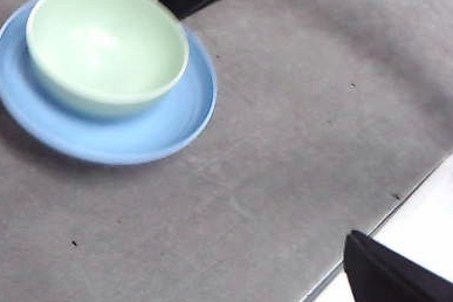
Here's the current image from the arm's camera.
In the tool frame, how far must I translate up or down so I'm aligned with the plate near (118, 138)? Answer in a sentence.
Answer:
You'd move 11.5 centimetres down.
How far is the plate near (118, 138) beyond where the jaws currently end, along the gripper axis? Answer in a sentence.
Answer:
It's 34.7 centimetres.
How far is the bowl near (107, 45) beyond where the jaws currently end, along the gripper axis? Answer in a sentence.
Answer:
It's 42.3 centimetres.
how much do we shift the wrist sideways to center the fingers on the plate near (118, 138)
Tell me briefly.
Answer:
Maybe 3.0 centimetres left.
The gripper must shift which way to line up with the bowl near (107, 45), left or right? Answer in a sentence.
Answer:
That's left.
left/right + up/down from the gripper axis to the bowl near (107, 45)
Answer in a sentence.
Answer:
The gripper should go 4.5 centimetres left and 4.4 centimetres down.
